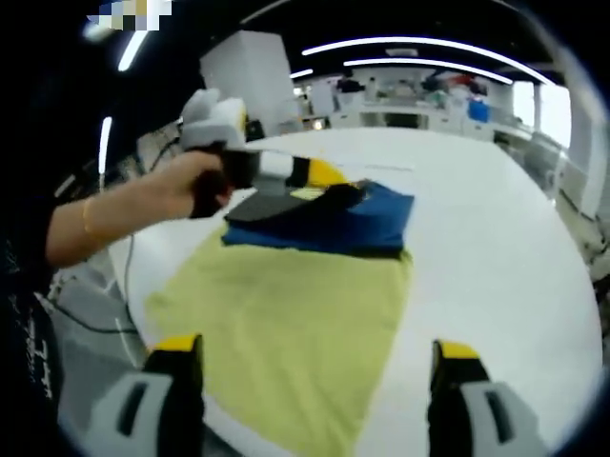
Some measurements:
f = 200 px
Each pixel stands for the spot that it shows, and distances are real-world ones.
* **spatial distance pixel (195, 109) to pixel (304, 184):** 0.144 m
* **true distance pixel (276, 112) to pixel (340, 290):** 3.133 m
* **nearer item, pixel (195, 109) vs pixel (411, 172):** pixel (195, 109)
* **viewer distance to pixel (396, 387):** 0.124 m
